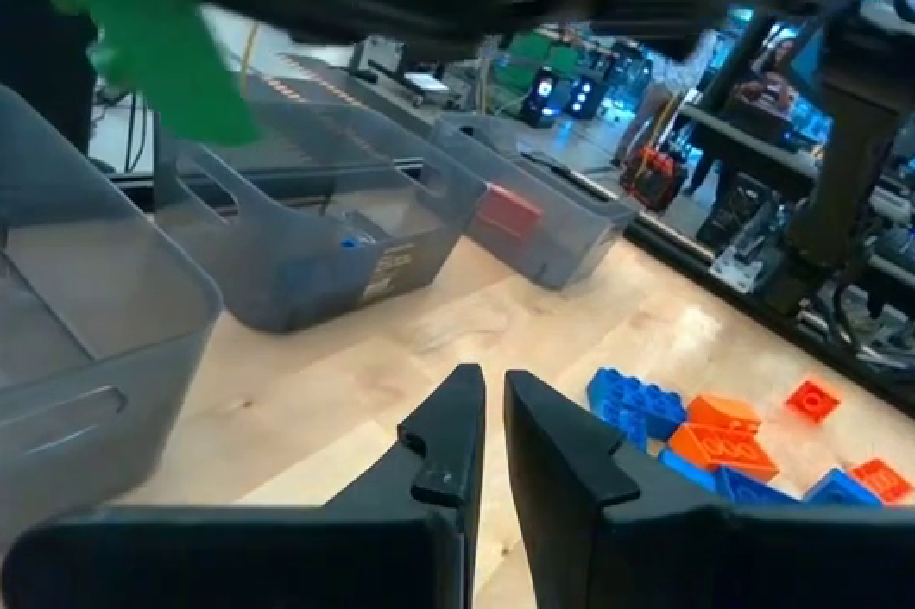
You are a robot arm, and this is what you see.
### Which direction, left or right as seen in the image, should the orange block seen at (710, 445) be nudged to get it farther from the orange brick seen at (876, 473)?
left

### Measuring each object's horizontal distance from the right edge of the image, which is farther, the orange brick seen at (876, 473) or the orange block seen at (710, 445)?
the orange block

